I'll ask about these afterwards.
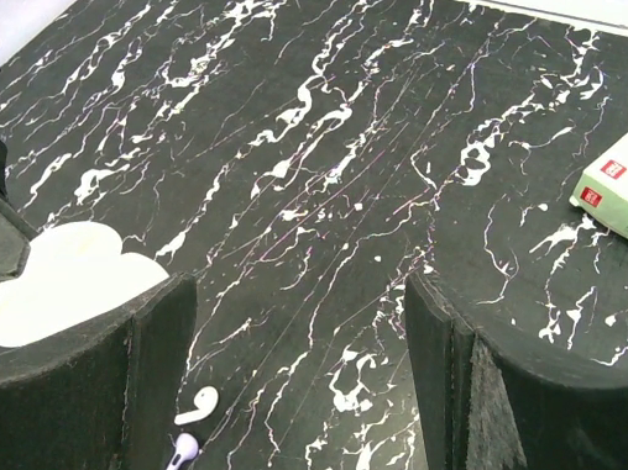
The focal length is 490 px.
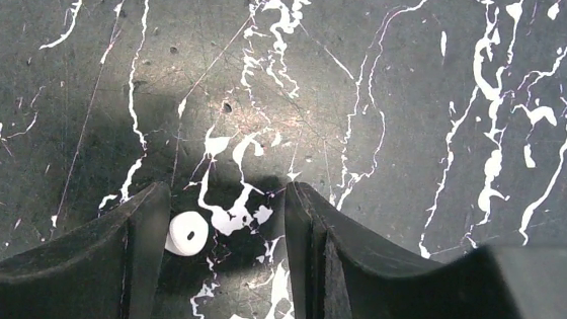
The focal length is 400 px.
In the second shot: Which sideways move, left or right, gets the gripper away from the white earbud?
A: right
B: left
A
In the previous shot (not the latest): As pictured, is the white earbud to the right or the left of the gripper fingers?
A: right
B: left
B
